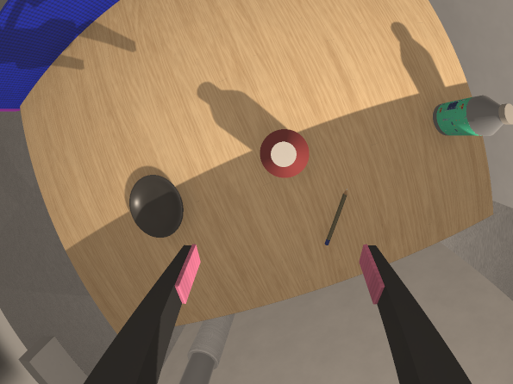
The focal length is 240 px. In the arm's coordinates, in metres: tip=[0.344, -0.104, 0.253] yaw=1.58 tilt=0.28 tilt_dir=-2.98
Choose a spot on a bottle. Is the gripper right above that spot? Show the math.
Bottle: at (284, 153)
Spot straight below the gripper: (287, 179)
Error right in the picture ≈ -0.002 m
Error up in the picture ≈ 0.050 m
Picture right, in the arm's axes = (cos(yaw), sin(yaw)) = (cos(1.58), sin(1.58)) = (-0.009, 1.000)
Picture up, in the arm's axes = (-sin(yaw), cos(yaw)) = (-1.000, -0.009)
Move = error right × picture right + error up × picture up = -0.002 × (-0.009, 1.000) + 0.050 × (-1.000, -0.009) = (-0.050, -0.002) m
Goal = tip + move = (0.344, -0.104) + (-0.050, -0.002) = (0.294, -0.106) m
Distance to move = √((-0.050)² + (-0.002)²) = 0.050 m
Lined up (within 0.02 m)? 0.050 ≥ 0.02, so no
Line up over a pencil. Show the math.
Pencil: at (336, 218)
Spot straight below the gripper: (287, 179)
Error right in the picture ≈ 0.092 m
Error up in the picture ≈ -0.069 m
Picture right, in the arm's axes = (cos(yaw), sin(yaw)) = (cos(1.58), sin(1.58)) = (-0.009, 1.000)
Picture up, in the arm's axes = (-sin(yaw), cos(yaw)) = (-1.000, -0.009)
Move = error right × picture right + error up × picture up = 0.092 × (-0.009, 1.000) + (-0.069) × (-1.000, -0.009) = (0.068, 0.093) m
Goal = tip + move = (0.344, -0.104) + (0.068, 0.093) = (0.412, -0.011) m
Distance to move = √(0.068² + 0.093²) = 0.115 m
Lined up to begin with (within 0.02 m)? 0.115 ≥ 0.02, so no
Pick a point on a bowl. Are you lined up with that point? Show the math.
Bowl: at (156, 206)
Spot straight below the gripper: (287, 179)
Error right in the picture ≈ -0.266 m
Error up in the picture ≈ -0.049 m
Picture right, in the arm's axes = (cos(yaw), sin(yaw)) = (cos(1.58), sin(1.58)) = (-0.009, 1.000)
Picture up, in the arm's axes = (-sin(yaw), cos(yaw)) = (-1.000, -0.009)
Move = error right × picture right + error up × picture up = -0.266 × (-0.009, 1.000) + (-0.049) × (-1.000, -0.009) = (0.051, -0.266) m
Goal = tip + move = (0.344, -0.104) + (0.051, -0.266) = (0.395, -0.370) m
Distance to move = √(0.051² + (-0.266)²) = 0.271 m
Lined up (within 0.02 m)? 0.271 ≥ 0.02, so no
